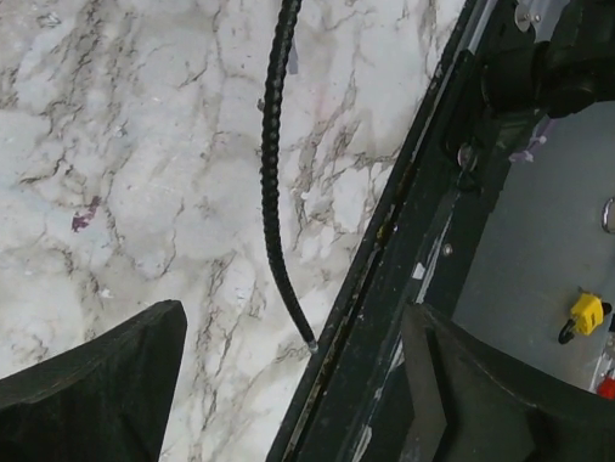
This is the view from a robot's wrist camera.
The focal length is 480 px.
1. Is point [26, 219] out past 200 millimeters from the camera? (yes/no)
Yes
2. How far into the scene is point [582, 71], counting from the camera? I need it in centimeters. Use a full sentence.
In this image, the depth of point [582, 71] is roughly 39.7 centimeters.
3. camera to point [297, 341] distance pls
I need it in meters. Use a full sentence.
From where the picture was taken, point [297, 341] is about 0.390 meters away.
